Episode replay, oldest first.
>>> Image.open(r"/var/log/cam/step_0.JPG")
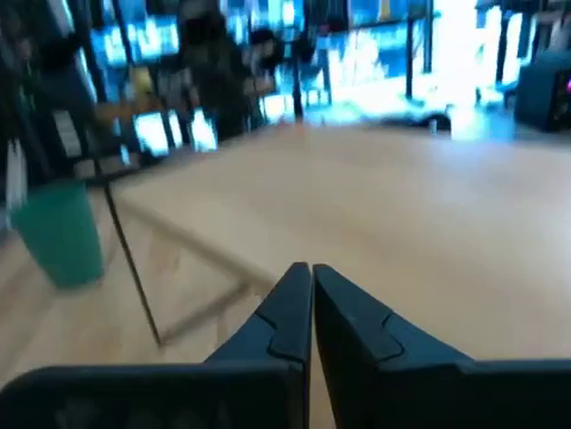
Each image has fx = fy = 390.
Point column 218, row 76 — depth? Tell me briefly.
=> Maybe 54.7 centimeters.
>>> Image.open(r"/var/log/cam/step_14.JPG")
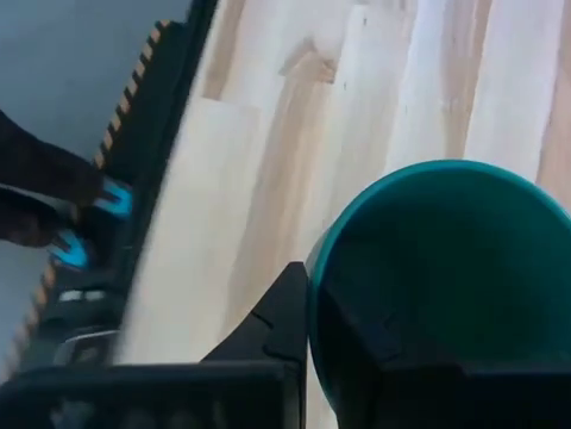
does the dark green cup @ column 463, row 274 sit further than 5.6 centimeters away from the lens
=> Yes.
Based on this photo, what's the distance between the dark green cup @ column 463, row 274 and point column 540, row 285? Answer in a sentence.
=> That's roughly 2.6 centimeters.
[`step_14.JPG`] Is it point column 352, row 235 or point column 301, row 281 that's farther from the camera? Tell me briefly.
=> Looks like point column 352, row 235.
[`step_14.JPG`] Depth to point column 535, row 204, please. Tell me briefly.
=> Looks like 10.5 centimeters.
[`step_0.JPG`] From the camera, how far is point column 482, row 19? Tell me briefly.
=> Estimated at 381.1 centimeters.
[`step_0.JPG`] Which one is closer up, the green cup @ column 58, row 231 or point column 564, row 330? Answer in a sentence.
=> It's point column 564, row 330.
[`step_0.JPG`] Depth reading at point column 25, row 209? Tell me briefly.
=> 40.2 centimeters.
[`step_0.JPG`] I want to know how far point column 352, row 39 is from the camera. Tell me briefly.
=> About 432.1 centimeters.
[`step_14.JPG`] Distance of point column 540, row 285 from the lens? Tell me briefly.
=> About 11.3 centimeters from the camera.
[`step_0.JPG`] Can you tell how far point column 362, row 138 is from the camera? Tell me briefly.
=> 31.3 centimeters from the camera.
